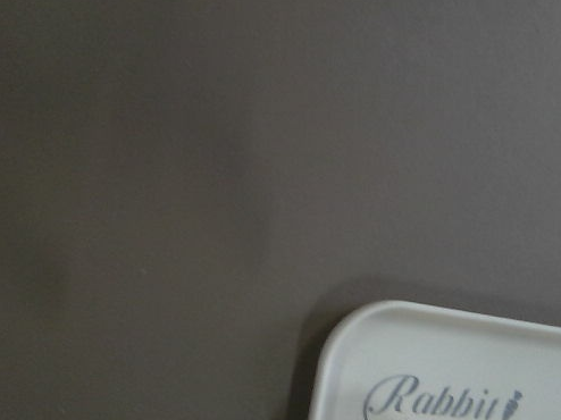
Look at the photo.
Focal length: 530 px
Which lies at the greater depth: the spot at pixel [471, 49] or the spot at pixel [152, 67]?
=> spot at pixel [471, 49]
